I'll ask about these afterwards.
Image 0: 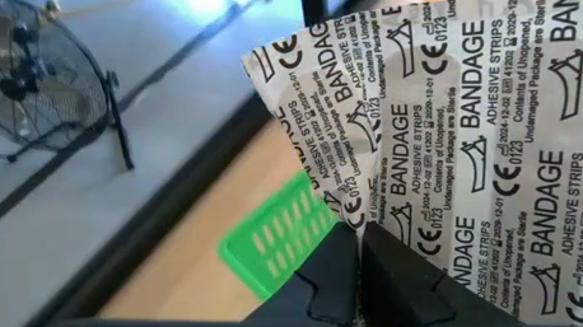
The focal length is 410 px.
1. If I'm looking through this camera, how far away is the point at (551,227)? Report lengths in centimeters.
9.3 cm
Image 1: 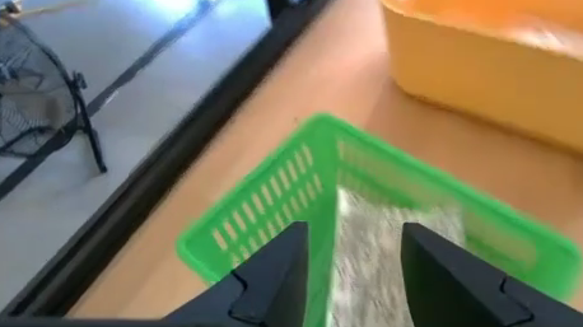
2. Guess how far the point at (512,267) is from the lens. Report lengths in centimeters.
19.9 cm
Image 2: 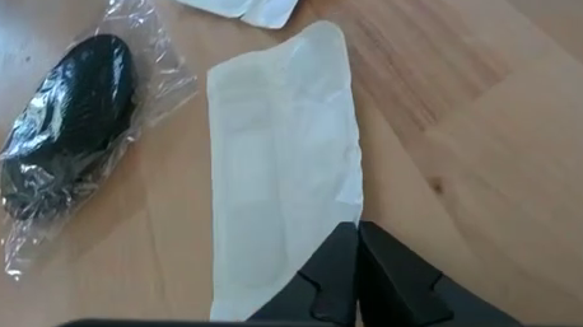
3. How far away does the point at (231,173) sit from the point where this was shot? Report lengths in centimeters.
12.6 cm
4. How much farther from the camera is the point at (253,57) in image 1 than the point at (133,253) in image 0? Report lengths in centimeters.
8.8 cm
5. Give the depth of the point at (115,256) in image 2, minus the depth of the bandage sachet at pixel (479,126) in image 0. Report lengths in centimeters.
5.1 cm
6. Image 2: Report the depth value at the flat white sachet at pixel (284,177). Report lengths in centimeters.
11.5 cm
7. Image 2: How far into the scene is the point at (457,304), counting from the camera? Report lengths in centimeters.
6.2 cm
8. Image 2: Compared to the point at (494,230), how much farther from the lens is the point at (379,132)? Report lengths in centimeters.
2.2 cm
